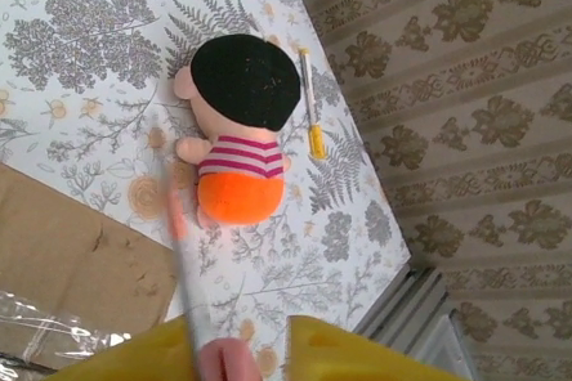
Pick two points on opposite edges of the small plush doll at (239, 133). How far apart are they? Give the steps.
Real span: about 17.0 cm
Endpoints: (235, 35), (243, 224)
Apparent span = sqrt((243 - 235)^2 + (224 - 35)^2) = 189 px
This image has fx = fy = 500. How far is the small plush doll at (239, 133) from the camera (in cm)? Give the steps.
Distance = focal length * real span / apparent span = 500 * 17.0 / 189 = 45.0 cm
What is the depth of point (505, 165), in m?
0.634
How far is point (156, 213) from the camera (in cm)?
44.5
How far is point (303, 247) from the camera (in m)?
0.561
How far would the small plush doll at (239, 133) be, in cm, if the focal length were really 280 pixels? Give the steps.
Distance = focal length * real span / apparent span = 280 * 17.0 / 189 = 25.2 cm
